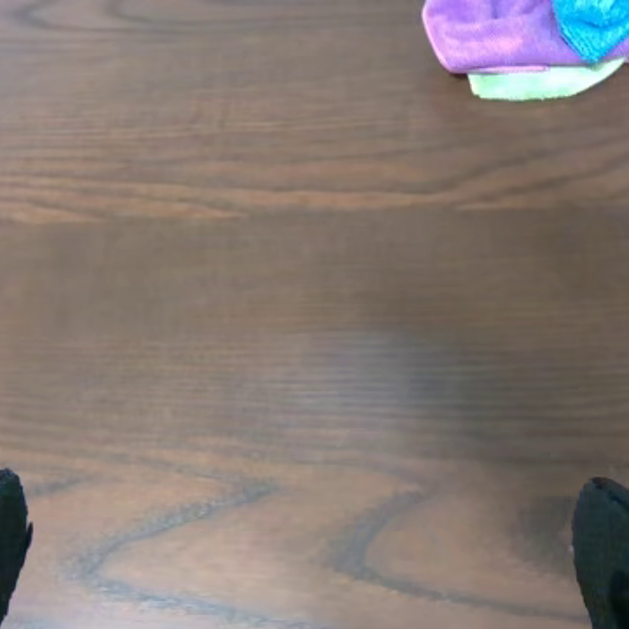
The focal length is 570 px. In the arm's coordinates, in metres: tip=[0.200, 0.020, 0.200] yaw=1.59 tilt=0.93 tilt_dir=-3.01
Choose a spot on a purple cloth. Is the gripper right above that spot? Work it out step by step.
Purple cloth: pixel (491, 34)
Where the gripper would land: (354, 585)
Offset right in the picture ~ 0.110 m
Offset up in the picture ~ 0.338 m
Picture right, in the arm's axes = (cos(yaw), sin(yaw)) = (cos(1.59), sin(1.59)) = (-0.019, 1.000)
Picture up, in the arm's axes = (-sin(yaw), cos(yaw)) = (-1.000, -0.019)
Move = offset right * picture right + offset up * picture up = 0.110 * (-0.019, 1.000) + 0.338 * (-1.000, -0.019) = (-0.340, 0.104) m
Target = tip + move = (0.200, 0.020) + (-0.340, 0.104) = (-0.140, 0.124) m
Length of the move = sqrt((-0.340)**2 + 0.104**2) = 0.356 m
Lined up (within 0.02 m)? 0.356 >= 0.02, so no
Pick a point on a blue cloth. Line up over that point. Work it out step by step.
Blue cloth: pixel (596, 25)
Where the gripper would land: (354, 585)
Offset right in the picture ~ 0.171 m
Offset up in the picture ~ 0.322 m
Picture right, in the arm's axes = (cos(yaw), sin(yaw)) = (cos(1.59), sin(1.59)) = (-0.019, 1.000)
Picture up, in the arm's axes = (-sin(yaw), cos(yaw)) = (-1.000, -0.019)
Move = offset right * picture right + offset up * picture up = 0.171 * (-0.019, 1.000) + 0.322 * (-1.000, -0.019) = (-0.325, 0.165) m
Target = tip + move = (0.200, 0.020) + (-0.325, 0.165) = (-0.125, 0.185) m
Length of the move = sqrt((-0.325)**2 + 0.165**2) = 0.364 m
Already lined up (within 0.02 m)? 0.364 >= 0.02, so no
